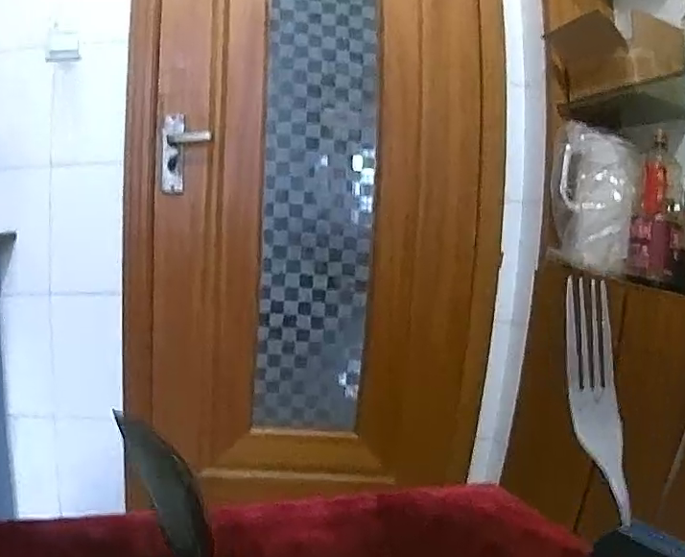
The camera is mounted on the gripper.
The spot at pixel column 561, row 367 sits 1145 millimetres from the camera.
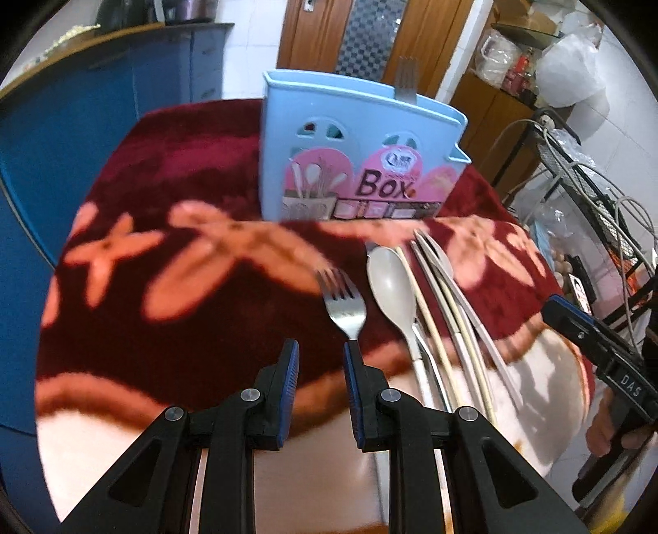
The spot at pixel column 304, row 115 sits 132 millimetres from the camera.
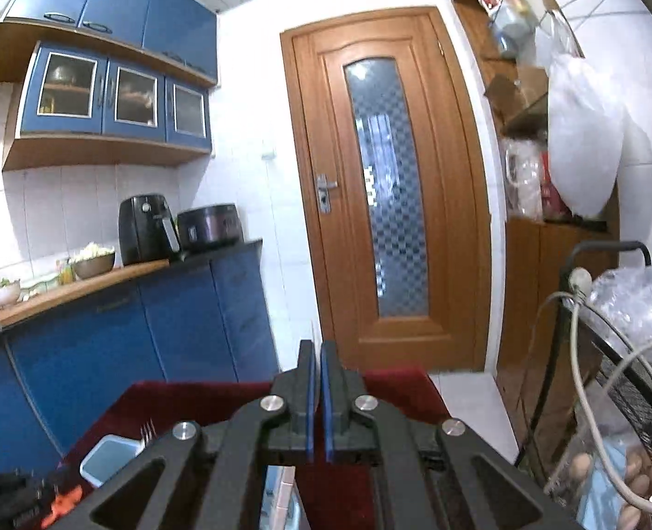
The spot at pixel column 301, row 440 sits 63 millimetres from the camera.
